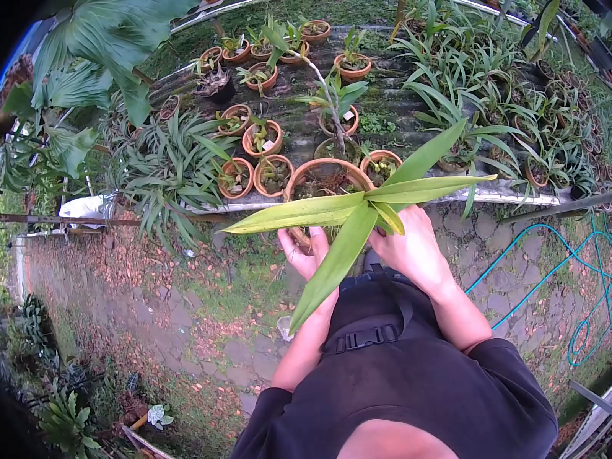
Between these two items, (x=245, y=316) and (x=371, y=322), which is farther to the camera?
(x=245, y=316)

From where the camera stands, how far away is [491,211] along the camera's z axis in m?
1.16

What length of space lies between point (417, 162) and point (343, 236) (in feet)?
0.31

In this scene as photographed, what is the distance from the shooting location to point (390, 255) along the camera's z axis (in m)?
0.28

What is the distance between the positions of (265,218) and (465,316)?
30.5 cm

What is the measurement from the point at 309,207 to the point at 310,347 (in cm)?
28.1

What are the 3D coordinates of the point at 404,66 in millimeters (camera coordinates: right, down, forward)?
(425, -753, 813)

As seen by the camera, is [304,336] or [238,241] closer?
[304,336]

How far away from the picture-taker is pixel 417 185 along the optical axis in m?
0.19

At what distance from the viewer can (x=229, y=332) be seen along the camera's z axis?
1.45 metres

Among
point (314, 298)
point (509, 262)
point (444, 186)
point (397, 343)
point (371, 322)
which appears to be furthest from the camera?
point (509, 262)

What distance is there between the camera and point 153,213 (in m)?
0.72

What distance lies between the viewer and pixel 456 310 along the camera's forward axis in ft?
0.86

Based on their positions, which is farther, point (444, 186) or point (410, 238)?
point (410, 238)

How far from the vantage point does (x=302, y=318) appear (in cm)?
15.7

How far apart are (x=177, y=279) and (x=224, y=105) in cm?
124.6

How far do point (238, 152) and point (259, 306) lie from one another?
0.97 m

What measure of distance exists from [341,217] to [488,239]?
1461 millimetres

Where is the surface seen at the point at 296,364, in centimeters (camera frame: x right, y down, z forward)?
(-2.0, 23.6, 36.5)

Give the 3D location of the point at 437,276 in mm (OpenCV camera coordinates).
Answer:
(162, 58, 255)

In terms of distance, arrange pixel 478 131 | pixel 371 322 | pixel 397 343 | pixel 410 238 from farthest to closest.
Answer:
pixel 478 131
pixel 371 322
pixel 397 343
pixel 410 238

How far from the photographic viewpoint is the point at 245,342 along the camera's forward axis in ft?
4.69

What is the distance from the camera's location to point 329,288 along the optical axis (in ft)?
0.54
